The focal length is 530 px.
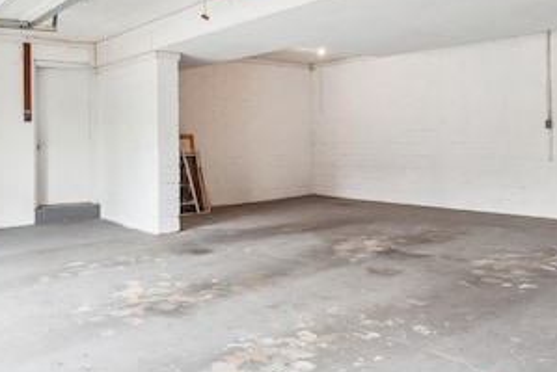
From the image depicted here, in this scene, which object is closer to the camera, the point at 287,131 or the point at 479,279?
the point at 479,279

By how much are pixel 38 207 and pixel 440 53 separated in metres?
6.12

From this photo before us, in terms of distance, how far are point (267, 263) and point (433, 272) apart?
1454 mm

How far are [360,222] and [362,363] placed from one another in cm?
427

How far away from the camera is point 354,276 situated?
4.42m

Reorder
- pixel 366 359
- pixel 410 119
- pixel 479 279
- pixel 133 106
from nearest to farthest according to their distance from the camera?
1. pixel 366 359
2. pixel 479 279
3. pixel 133 106
4. pixel 410 119

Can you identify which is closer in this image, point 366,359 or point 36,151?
point 366,359

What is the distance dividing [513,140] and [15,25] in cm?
624

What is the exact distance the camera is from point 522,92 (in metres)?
7.00

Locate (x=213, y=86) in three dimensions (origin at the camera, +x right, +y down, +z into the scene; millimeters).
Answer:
(-1060, -1675, 8755)

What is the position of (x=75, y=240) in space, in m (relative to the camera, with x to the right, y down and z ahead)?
(-2.20, 0.57, 6.01)

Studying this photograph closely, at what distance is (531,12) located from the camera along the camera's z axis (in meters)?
4.94

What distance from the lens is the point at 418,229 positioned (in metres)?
6.41

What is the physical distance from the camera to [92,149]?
7.68 meters

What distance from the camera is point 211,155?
8.83 metres

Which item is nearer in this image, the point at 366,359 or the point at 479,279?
the point at 366,359

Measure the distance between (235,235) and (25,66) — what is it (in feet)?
11.4

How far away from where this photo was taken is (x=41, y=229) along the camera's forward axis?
22.0 feet

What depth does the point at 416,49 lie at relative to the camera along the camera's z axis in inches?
285

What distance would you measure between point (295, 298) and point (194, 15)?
3108mm

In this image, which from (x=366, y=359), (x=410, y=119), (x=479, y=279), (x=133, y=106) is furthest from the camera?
(x=410, y=119)

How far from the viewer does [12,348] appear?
123 inches

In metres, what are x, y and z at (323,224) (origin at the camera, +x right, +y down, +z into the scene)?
(0.59, 0.46, 6.90)
